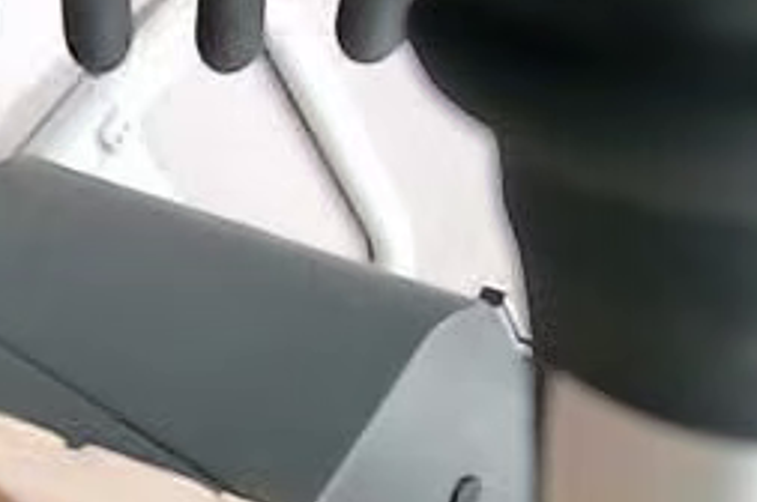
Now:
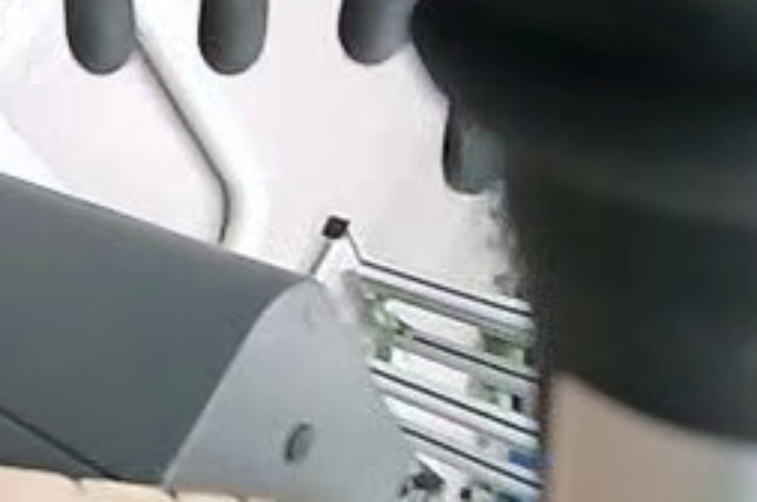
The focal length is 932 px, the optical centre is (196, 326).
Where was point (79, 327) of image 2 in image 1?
[220, 338]
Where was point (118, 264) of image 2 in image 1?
[264, 276]
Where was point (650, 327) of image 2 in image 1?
on the gripper
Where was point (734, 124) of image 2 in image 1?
on the gripper
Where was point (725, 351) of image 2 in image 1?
on the gripper
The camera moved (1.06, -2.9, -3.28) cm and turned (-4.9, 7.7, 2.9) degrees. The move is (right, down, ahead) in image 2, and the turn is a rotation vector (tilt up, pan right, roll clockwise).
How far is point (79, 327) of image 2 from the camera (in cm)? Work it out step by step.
In image 1: (220, 338)
Lens distortion: small
With the camera's turn undone = (220, 338) rotated by (4.9, -7.7, -2.9) degrees = (93, 260)
Shift in y = 260 - 327 = -67 px
Pixels from centre = 260 - 326 = -66 px
Depth = (focal length × move down - pixels from centre × move ahead) / shift = (932 × (-2.9) - (-66) × (-3.28)) / (-67) = (-2702.8 - 216.48) / (-67) = -2919.28 / (-67) = 43.6 cm
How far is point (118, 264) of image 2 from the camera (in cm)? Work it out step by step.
In image 1: (264, 276)
Lens distortion: small
With the camera's turn undone = (264, 276) rotated by (4.9, -7.7, -2.9) degrees = (134, 195)
Shift in y = 195 - 264 = -69 px
Pixels from centre = 195 - 326 = -131 px
Depth = (focal length × move down - pixels from centre × move ahead) / shift = (932 × (-2.9) - (-131) × (-3.28)) / (-69) = (-2702.8 - 429.68) / (-69) = -3132.48 / (-69) = 45.4 cm
